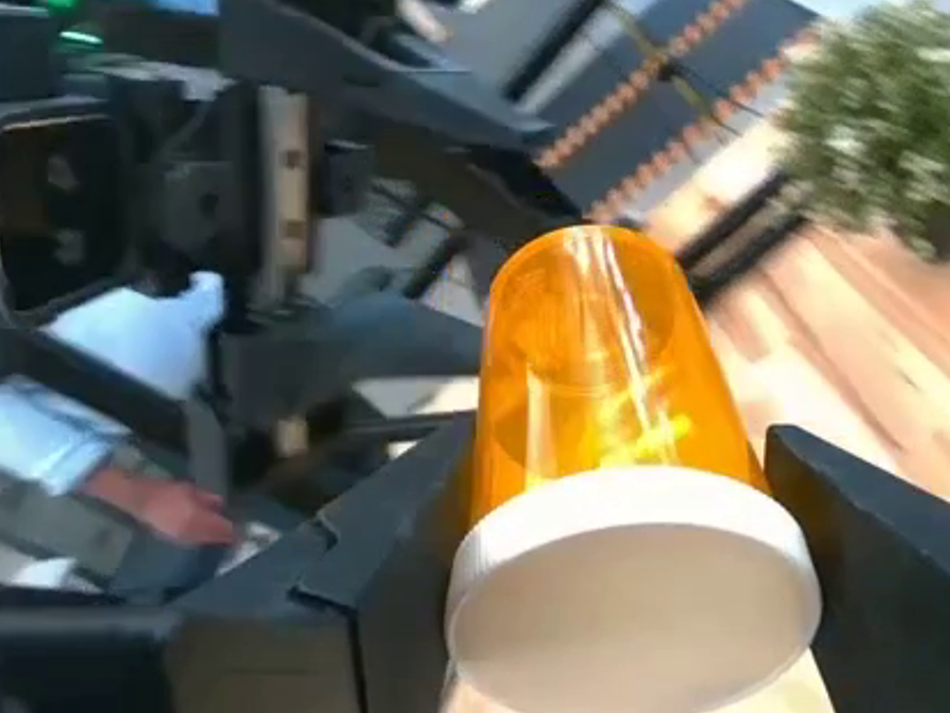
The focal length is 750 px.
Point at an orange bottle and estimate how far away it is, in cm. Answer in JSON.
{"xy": [633, 606], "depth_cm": 8.2}
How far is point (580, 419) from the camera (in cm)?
9.1
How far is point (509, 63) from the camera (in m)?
1.051
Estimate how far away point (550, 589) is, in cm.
8.0
